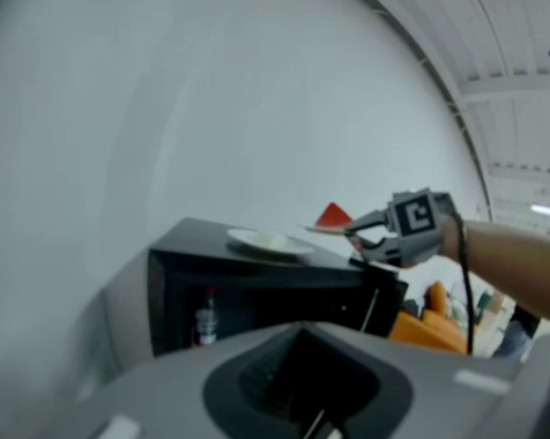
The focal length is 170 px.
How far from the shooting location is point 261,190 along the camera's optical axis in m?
0.603

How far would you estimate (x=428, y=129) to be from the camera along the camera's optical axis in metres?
0.970

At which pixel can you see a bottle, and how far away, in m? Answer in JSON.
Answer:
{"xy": [207, 318], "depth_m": 0.416}

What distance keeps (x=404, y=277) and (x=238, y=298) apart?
1224mm

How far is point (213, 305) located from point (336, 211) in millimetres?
399

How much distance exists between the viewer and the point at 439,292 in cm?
123.1

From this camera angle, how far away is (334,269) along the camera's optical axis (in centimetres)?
24.1

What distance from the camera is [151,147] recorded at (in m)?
0.454

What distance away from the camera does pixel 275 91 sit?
578mm

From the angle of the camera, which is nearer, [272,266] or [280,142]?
[272,266]

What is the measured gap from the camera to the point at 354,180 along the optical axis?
74.5 centimetres

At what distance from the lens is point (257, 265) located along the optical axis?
0.192m

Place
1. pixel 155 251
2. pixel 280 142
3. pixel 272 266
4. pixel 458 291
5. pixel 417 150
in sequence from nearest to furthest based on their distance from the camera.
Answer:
pixel 155 251, pixel 272 266, pixel 280 142, pixel 417 150, pixel 458 291

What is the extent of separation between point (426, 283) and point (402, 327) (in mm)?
591

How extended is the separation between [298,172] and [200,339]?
0.625 m

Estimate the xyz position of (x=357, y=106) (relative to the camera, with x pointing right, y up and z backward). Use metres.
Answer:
(0.376, 0.553, -0.713)

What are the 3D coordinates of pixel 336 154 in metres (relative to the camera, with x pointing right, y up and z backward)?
(0.256, 0.284, -0.697)

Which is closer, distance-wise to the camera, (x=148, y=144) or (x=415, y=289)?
(x=148, y=144)
